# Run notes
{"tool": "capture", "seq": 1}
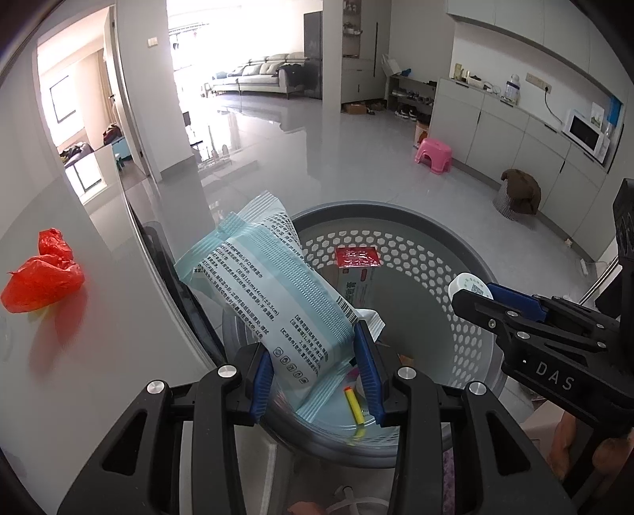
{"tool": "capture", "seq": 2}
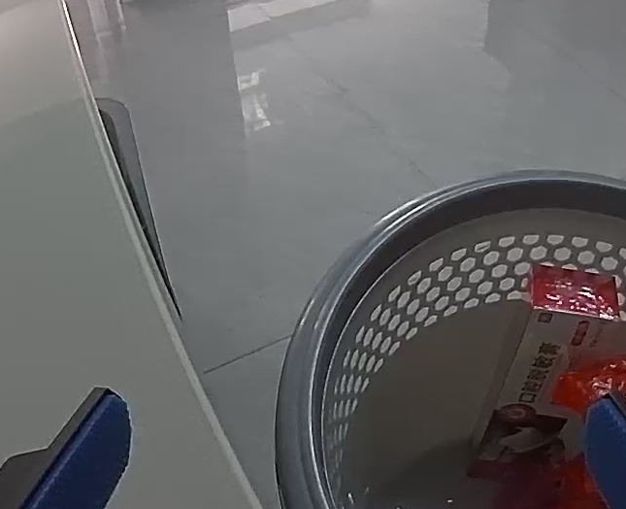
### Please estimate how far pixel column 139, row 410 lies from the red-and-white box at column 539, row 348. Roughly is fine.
It's about 0.2 metres.

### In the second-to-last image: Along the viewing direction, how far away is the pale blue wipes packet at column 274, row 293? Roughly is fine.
The depth is 0.1 metres.

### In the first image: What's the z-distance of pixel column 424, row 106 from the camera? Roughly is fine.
It's about 2.7 metres away.

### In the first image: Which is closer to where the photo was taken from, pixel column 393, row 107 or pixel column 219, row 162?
I'd say pixel column 219, row 162.

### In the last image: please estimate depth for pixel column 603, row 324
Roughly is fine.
Estimated at 0.3 metres.

